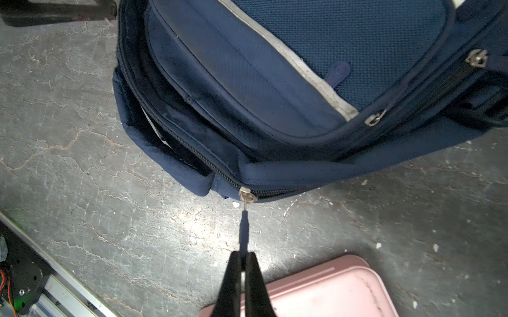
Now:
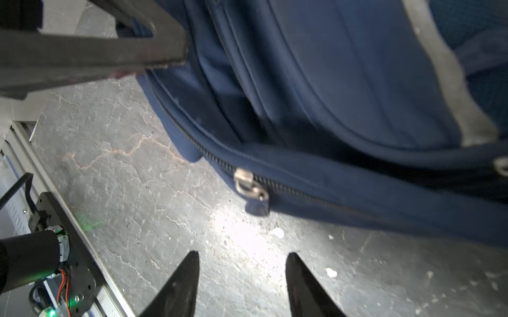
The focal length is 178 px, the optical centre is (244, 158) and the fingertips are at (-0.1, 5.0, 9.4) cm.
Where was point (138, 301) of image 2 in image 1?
[89, 275]
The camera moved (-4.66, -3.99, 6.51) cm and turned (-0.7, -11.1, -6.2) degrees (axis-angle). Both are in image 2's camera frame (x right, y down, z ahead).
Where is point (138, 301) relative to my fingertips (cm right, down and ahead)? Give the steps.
In image 1: (89, 275)
Lens distortion: small
With the camera's turn undone = (89, 275) rotated by (0.7, 11.1, 6.2) degrees = (133, 243)
Disparity in y = 243 − 301 = -58 px
Pixels from centre = 243 − 158 = 85 px
Depth = (focal length × move down − pixels from centre × move ahead) / disparity = (178 × (-3.99) − 85 × 6.51) / (-58) = (-710.22 − 553.35) / (-58) = -1263.57 / (-58) = 21.8 cm
Right of the camera ≈ -12.9 cm
Down from the camera ≈ 16.4 cm
Offset = (right, down, depth) − fingertips = (-12.9, 16.4, 21.8) − (-0.1, 5.0, 9.4) = (-12.8, 11.4, 12.4) cm
Between the fingers? no
